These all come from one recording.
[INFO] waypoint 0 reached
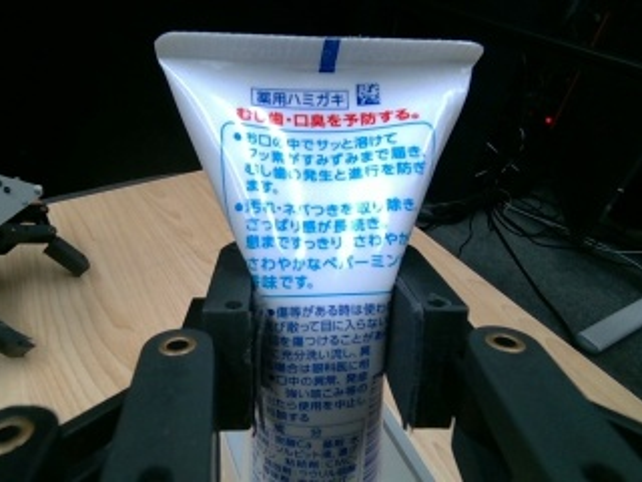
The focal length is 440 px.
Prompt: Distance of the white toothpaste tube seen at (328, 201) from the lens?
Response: Approx. 79 millimeters.

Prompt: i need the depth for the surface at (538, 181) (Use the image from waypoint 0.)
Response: Approx. 1984 millimeters.

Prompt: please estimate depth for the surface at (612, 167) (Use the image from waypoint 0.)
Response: Approx. 1659 millimeters.

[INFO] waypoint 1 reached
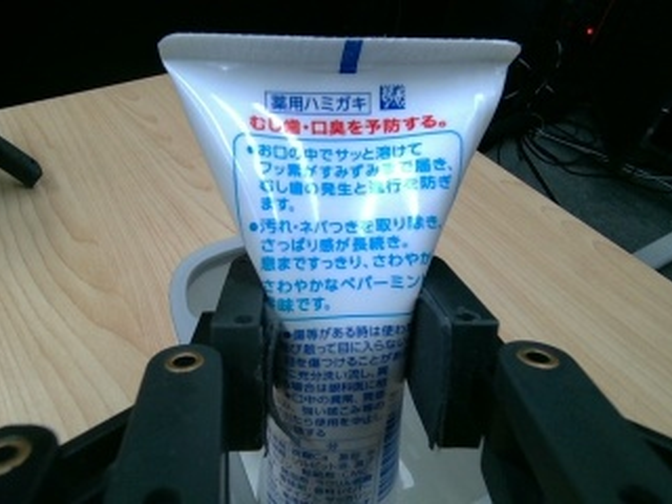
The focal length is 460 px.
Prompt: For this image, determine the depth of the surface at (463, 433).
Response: Approx. 79 millimeters.

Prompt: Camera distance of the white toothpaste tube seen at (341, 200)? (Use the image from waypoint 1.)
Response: Approx. 78 millimeters.

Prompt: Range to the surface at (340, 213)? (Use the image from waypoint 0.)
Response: Approx. 79 millimeters.

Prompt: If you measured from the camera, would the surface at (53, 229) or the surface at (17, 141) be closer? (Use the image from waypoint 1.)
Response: The surface at (53, 229).

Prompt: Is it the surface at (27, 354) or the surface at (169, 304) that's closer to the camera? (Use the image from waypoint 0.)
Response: The surface at (27, 354).

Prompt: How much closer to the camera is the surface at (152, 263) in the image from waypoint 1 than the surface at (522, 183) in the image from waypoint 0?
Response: 1596 millimeters.

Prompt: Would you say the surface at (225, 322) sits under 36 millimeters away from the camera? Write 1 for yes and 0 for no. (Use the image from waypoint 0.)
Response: 0

